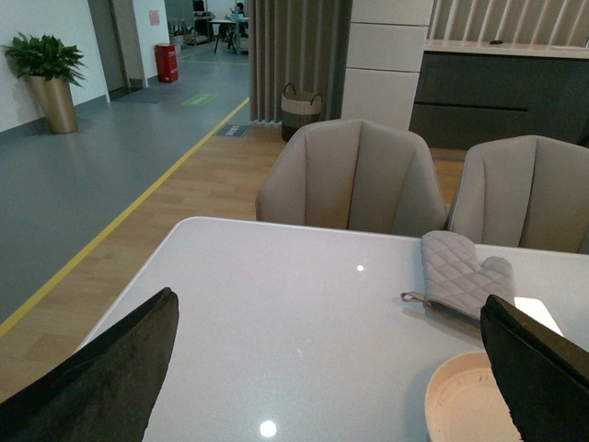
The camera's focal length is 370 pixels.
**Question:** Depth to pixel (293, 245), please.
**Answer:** 77.2 centimetres.

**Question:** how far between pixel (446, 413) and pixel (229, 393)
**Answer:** 26.1 centimetres.

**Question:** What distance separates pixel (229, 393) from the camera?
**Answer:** 45.3 centimetres.

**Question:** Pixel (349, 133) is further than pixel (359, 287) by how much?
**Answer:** 21.5 centimetres.

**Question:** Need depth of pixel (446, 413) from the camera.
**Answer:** 42.7 centimetres.

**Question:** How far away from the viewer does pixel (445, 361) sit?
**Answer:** 45.8 centimetres.

